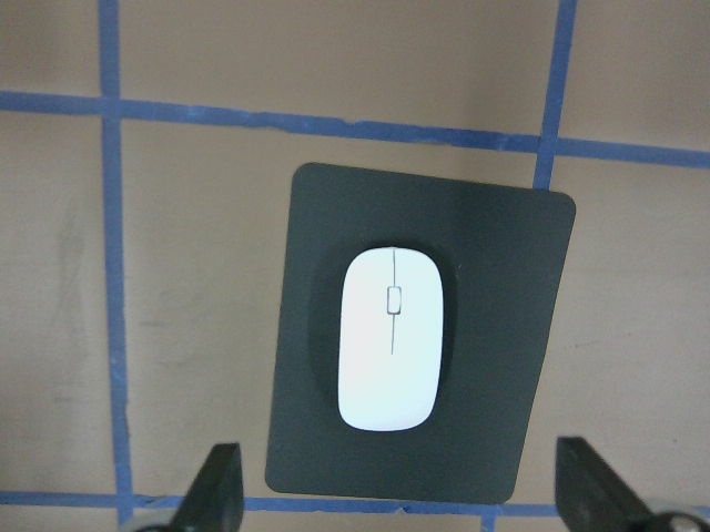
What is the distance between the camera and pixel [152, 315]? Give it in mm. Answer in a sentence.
In camera coordinates, pixel [152, 315] has a depth of 309 mm.

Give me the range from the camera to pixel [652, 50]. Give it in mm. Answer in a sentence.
The depth of pixel [652, 50] is 299 mm.

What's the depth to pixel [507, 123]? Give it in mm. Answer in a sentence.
The camera sees pixel [507, 123] at a depth of 302 mm.

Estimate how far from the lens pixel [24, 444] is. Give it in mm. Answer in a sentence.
From the lens, pixel [24, 444] is about 321 mm away.

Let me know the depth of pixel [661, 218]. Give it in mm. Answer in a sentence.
The estimated depth of pixel [661, 218] from the camera is 323 mm.

